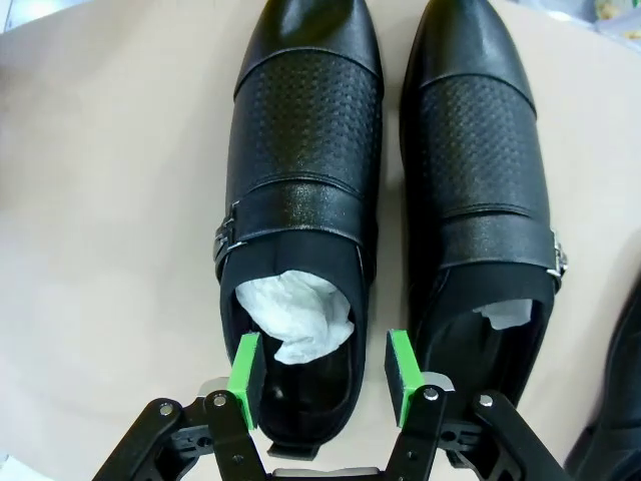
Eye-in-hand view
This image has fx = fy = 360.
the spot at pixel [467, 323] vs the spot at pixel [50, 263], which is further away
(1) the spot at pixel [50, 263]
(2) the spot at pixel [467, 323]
1
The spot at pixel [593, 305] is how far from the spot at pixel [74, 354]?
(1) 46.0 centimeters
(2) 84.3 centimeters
1
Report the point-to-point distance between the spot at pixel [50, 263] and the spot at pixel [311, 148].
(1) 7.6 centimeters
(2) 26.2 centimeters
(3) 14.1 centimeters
2
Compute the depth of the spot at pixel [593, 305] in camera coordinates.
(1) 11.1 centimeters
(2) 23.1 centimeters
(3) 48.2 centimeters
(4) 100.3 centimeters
2
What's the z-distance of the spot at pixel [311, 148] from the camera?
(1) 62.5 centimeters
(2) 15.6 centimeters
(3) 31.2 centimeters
2
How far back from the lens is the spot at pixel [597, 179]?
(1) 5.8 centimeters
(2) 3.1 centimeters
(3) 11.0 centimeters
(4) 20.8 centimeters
4
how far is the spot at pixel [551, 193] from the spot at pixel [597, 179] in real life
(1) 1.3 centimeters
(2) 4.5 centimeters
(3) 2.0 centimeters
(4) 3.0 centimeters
2
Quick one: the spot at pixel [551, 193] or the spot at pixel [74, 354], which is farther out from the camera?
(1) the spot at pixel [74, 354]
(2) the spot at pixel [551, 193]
1
